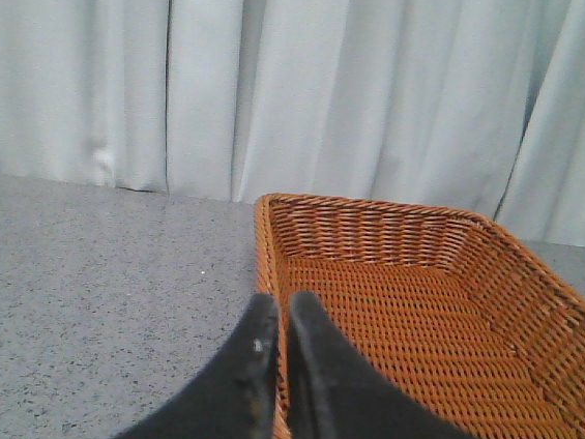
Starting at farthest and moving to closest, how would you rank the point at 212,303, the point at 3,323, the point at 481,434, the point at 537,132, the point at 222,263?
the point at 537,132
the point at 222,263
the point at 212,303
the point at 3,323
the point at 481,434

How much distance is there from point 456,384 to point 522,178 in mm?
375

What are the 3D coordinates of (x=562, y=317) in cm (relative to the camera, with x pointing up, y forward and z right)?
(-7.1, 37.9, 19.6)

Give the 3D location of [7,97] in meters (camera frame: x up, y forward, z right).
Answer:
(0.141, 0.589, -0.331)

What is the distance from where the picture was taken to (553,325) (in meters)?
0.382

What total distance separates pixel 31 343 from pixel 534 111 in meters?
0.581

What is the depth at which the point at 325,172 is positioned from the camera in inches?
25.22

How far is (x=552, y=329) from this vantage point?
1.254 feet

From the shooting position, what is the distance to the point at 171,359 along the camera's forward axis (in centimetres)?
35.3

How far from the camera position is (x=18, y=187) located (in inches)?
23.21

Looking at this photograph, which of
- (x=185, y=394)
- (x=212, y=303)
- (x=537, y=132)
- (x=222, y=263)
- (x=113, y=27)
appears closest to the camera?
(x=185, y=394)

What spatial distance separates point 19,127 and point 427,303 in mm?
503

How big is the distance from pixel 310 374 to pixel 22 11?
2.012 ft

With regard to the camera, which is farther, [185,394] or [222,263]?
[222,263]

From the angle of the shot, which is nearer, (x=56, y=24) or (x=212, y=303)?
(x=212, y=303)

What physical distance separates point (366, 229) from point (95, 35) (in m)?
0.368

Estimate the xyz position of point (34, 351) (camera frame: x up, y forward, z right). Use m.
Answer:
(-0.088, 0.341, -0.171)

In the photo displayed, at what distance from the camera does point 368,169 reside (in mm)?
646

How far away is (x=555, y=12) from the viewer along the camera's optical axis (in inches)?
23.07

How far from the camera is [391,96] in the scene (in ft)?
2.051

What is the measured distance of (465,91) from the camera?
0.591 m

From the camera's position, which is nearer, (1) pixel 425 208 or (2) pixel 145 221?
(1) pixel 425 208

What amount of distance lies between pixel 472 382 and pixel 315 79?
372 millimetres
